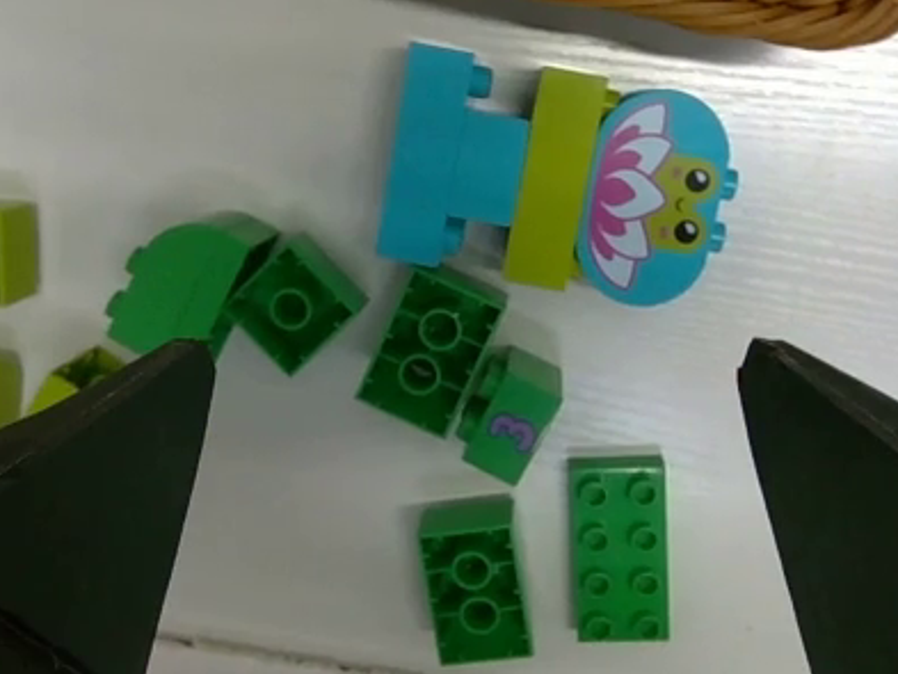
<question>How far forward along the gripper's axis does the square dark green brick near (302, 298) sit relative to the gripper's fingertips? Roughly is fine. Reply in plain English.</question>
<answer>Measured along the approach axis, the fingertips are short of the square dark green brick near (302, 298) by 0.09 meters.</answer>
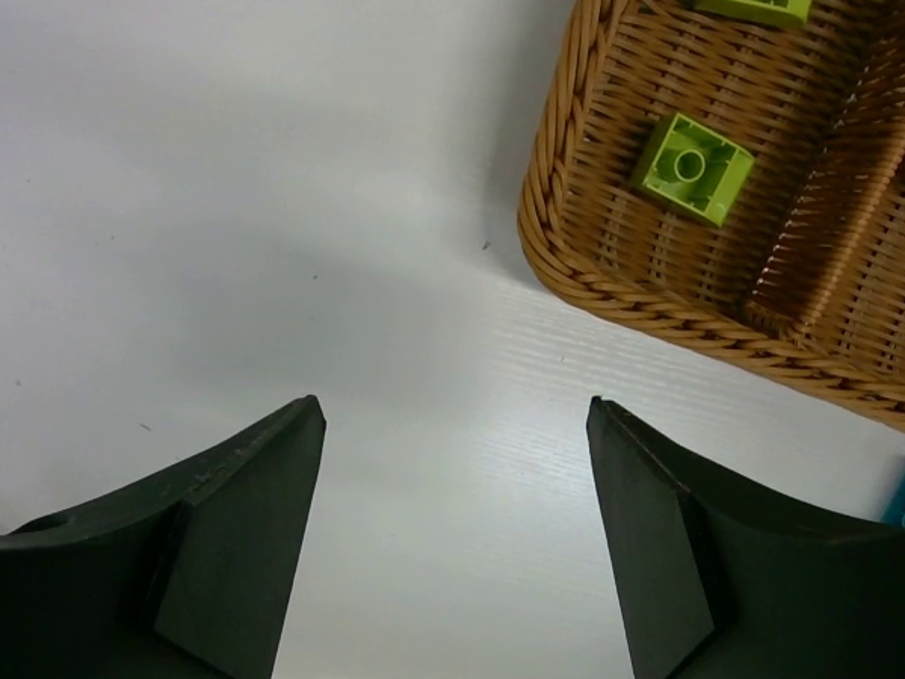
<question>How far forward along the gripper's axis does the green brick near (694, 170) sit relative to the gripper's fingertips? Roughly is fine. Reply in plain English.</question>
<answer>Measured along the approach axis, the fingertips are short of the green brick near (694, 170) by 0.13 meters.</answer>
